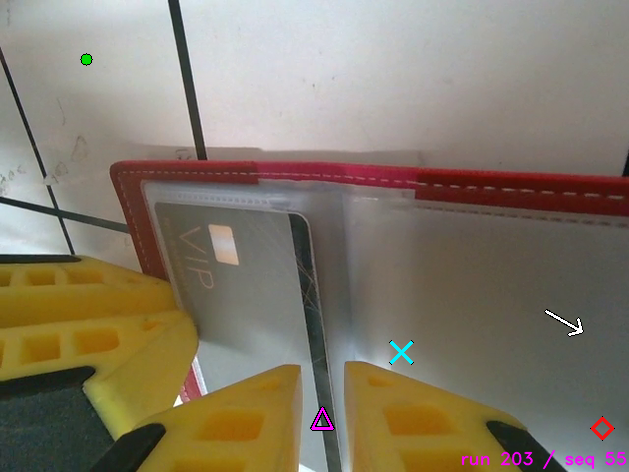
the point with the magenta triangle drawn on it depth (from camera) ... 0.114 m.
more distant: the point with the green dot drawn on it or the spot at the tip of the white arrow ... The point with the green dot drawn on it.
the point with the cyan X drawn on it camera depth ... 0.096 m.
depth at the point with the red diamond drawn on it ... 0.078 m.
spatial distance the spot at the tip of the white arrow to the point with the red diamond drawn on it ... 0.022 m.
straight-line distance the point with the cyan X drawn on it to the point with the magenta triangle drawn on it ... 0.036 m.
